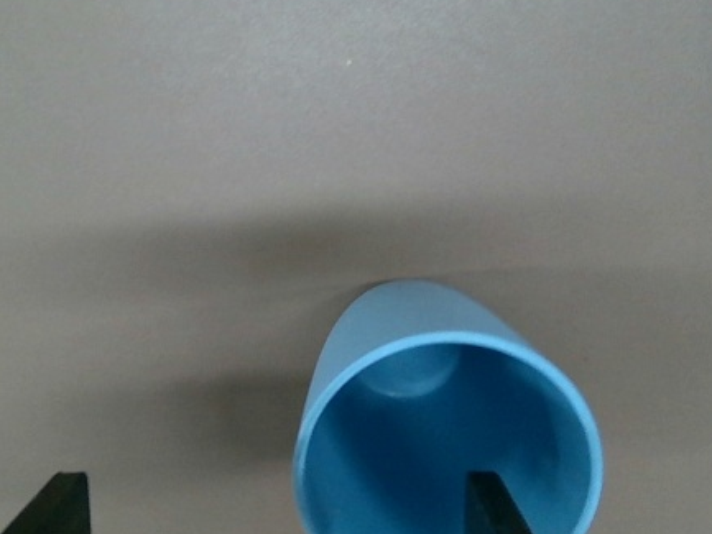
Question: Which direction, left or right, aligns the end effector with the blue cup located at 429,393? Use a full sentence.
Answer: To line up with the blue cup located at 429,393, the gripper must shift right.

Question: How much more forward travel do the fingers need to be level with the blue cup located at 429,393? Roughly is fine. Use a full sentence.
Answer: For the fingertips to be even with the blue cup located at 429,393, the arm must advance 4 in.

